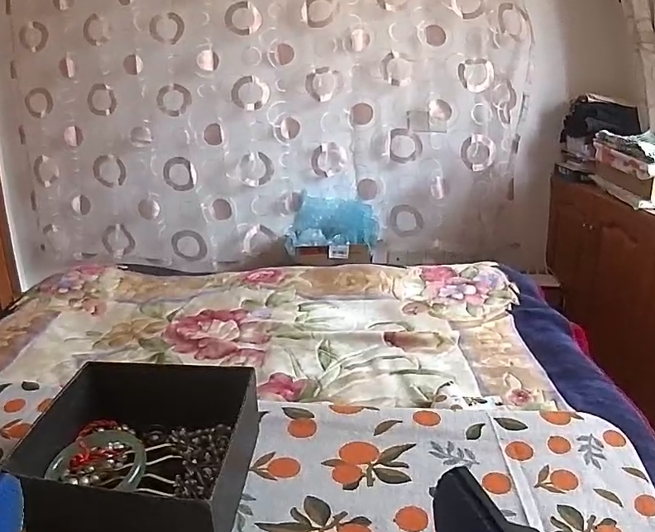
Query: Now find how far the spot at (652,415) is from the spot at (135,311).
A) 3.37 m
B) 1.58 m
Result: B
Query: What distance is the spot at (135,311) from the camera at?
A) 1.29 m
B) 0.61 m
Result: A
Query: Checking: how far is the spot at (528,46) from my camera right now?
A) 4.18 m
B) 9.05 m
C) 1.93 m
Result: C
Query: Does the spot at (284,492) sit beyond the 0.6 m mark from the camera?
A) No
B) Yes
Result: A
Query: Of the spot at (72,54) and the spot at (652,415), which is a longer way from the camera?
A) the spot at (72,54)
B) the spot at (652,415)
Result: A
